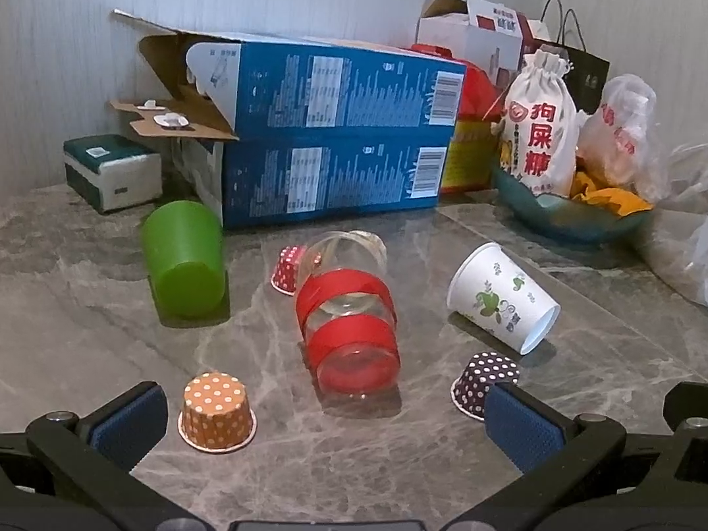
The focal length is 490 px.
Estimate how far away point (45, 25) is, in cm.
50.4
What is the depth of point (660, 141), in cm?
52.3
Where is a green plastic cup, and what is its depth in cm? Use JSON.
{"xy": [180, 232], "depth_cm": 37.5}
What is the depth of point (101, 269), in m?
0.43
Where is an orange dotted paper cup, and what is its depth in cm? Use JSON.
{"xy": [217, 420], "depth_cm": 26.1}
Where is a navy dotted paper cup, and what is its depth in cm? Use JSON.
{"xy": [487, 369], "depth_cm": 31.3}
